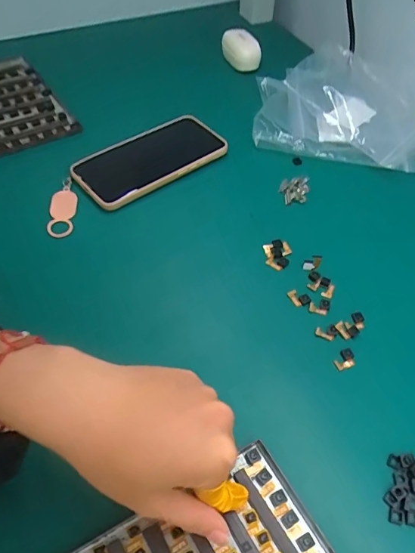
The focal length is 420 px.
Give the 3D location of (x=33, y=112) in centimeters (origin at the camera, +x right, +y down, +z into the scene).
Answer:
(-20.2, -18.9, 53.0)

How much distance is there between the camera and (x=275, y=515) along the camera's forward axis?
0.855ft

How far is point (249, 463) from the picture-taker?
0.927 ft

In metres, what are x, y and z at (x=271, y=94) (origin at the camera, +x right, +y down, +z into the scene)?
(0.082, -0.226, 0.558)

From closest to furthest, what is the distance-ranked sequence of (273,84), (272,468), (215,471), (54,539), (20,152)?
(215,471) < (54,539) < (272,468) < (20,152) < (273,84)

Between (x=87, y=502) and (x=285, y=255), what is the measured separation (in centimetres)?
26.7

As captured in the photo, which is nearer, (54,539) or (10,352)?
(10,352)

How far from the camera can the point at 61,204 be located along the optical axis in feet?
1.42

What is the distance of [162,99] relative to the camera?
0.92 metres

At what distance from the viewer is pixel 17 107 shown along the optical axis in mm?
527

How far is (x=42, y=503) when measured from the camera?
0.25 m

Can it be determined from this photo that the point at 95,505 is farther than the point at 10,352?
Yes

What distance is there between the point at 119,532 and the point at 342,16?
2.229ft

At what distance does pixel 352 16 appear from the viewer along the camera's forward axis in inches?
24.85

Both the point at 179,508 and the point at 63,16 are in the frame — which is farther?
the point at 63,16

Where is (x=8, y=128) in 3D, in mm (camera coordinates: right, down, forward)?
(-217, -159, 498)

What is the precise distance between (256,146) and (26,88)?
0.946ft

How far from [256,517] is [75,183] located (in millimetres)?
362

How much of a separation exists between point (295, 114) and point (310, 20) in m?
0.41

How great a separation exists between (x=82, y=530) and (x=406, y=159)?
48.1cm

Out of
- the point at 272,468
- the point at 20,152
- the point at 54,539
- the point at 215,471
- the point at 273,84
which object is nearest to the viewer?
the point at 215,471

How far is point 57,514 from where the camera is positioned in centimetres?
25.3

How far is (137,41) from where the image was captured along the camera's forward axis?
73.8 cm
